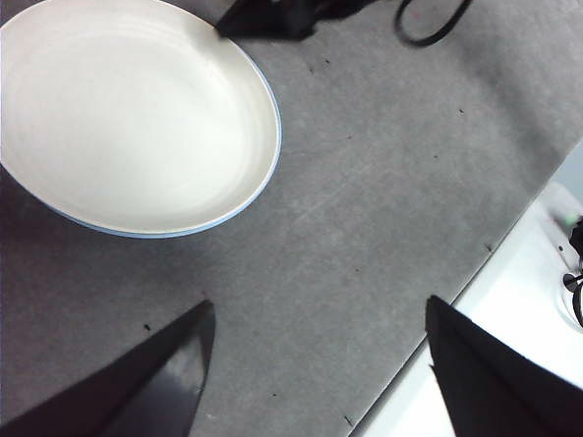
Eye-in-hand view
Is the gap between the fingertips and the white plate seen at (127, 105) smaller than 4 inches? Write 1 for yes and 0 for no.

0

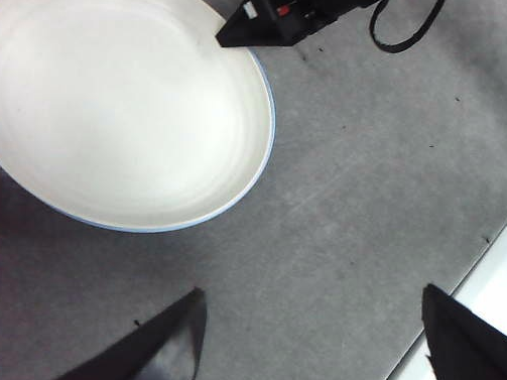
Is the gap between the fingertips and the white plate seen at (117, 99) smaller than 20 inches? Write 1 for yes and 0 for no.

1

